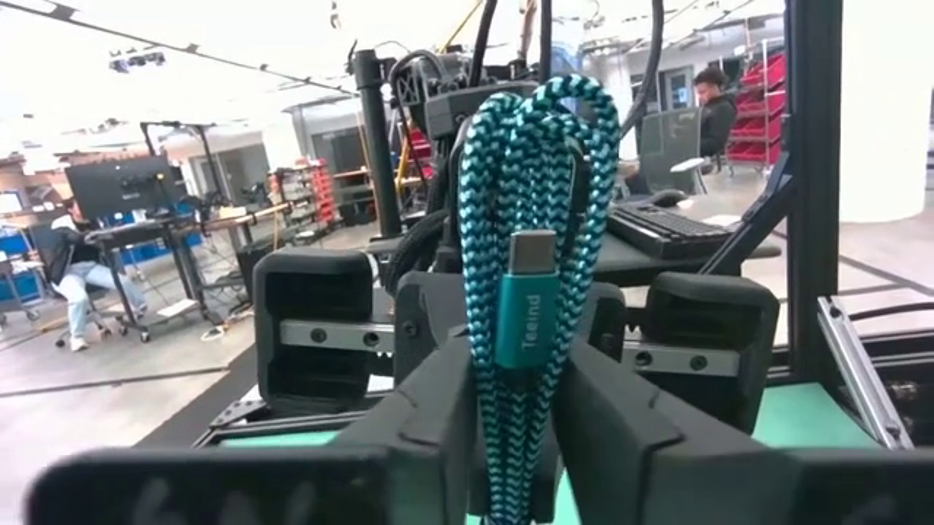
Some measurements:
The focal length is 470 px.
Sanity check: how long is the teal USB-C plug really, in centimeters? Digits only.
2.6
So how far away from us is the teal USB-C plug in this picture, in centimeters? Digits only.
8.2
